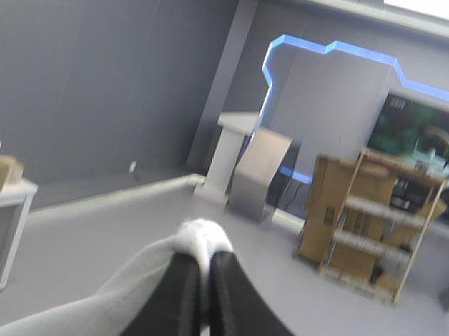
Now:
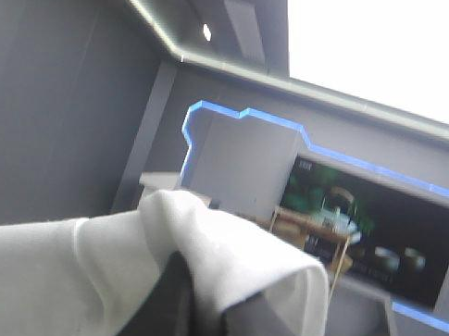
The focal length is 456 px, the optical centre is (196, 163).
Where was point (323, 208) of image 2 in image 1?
[416, 150]
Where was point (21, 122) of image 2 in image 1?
[103, 62]
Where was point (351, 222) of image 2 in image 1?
[447, 165]
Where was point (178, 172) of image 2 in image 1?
[257, 112]
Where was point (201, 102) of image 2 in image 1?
[283, 37]
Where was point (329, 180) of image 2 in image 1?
[424, 120]
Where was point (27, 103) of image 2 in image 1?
[107, 42]
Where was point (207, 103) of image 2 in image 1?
[290, 37]
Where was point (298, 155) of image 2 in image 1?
[390, 93]
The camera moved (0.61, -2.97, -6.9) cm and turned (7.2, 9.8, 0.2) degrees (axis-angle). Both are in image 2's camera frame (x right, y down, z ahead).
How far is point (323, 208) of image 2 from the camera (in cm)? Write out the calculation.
Match in image 1: (416, 150)
Lens distortion: small
Corrected for the turn = (416, 150) rotated by (-7.2, -9.8, -0.2) degrees = (327, 206)
Shift in x = 327 - 323 = 4 px, too small to triangulate
Estimated depth ≈ 581.9 cm
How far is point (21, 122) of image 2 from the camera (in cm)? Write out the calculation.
Match in image 1: (103, 62)
Lens distortion: small
Corrected for the turn = (103, 62) rotated by (-7.2, -9.8, -0.2) degrees = (20, 118)
Shift in y = 118 - 122 = -4 px, too small to triangulate
Estimated depth ≈ 398.1 cm
